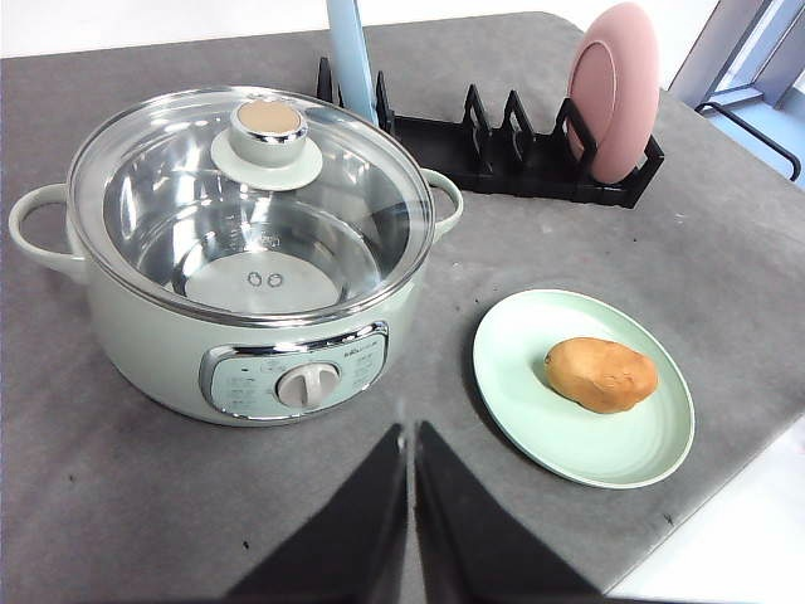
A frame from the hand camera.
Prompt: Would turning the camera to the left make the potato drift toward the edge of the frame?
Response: Yes.

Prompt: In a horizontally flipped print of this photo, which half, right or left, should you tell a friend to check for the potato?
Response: Left.

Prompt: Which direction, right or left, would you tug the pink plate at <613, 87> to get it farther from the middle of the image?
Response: Right.

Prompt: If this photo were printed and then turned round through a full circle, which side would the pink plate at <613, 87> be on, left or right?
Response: Right.

